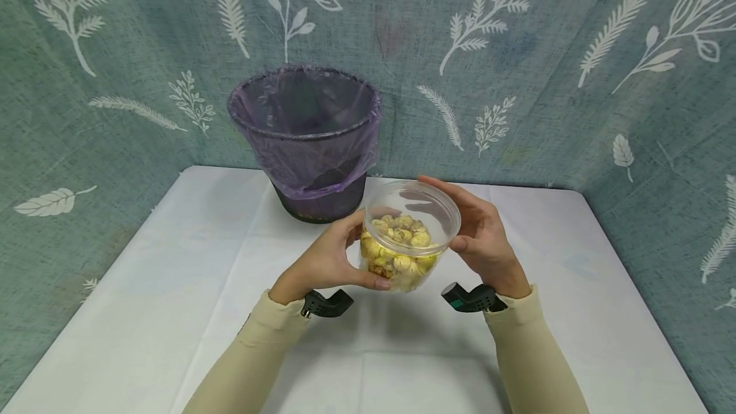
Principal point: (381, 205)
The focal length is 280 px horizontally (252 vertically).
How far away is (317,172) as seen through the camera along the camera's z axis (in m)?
0.445

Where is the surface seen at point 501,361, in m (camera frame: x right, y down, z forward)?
(0.153, 0.221, 0.355)

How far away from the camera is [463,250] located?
0.273 m

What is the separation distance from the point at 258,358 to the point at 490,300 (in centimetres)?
28.4

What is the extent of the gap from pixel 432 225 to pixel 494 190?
1.322ft

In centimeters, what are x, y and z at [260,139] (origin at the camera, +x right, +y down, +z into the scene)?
(-16.8, -10.3, 38.4)

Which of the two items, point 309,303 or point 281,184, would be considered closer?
point 309,303

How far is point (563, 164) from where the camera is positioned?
66.9cm

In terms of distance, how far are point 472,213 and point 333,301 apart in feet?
0.691

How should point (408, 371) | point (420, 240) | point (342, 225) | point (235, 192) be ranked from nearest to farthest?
point (420, 240), point (342, 225), point (408, 371), point (235, 192)

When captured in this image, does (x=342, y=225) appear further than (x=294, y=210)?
No

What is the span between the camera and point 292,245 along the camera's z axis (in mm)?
556

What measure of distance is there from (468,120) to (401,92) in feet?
0.528

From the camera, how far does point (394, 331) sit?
0.462 metres

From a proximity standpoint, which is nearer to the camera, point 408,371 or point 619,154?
point 408,371

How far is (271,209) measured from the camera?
61.4 centimetres

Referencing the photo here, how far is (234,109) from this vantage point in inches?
15.81

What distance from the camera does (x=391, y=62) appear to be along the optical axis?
524 millimetres

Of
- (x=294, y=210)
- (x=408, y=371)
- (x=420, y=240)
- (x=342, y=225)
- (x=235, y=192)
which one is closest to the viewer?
(x=420, y=240)

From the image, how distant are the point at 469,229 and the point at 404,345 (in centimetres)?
26.0

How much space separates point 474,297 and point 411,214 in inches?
5.33

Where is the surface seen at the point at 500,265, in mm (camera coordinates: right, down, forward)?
(133, 74, 311)

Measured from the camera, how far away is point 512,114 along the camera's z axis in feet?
1.906
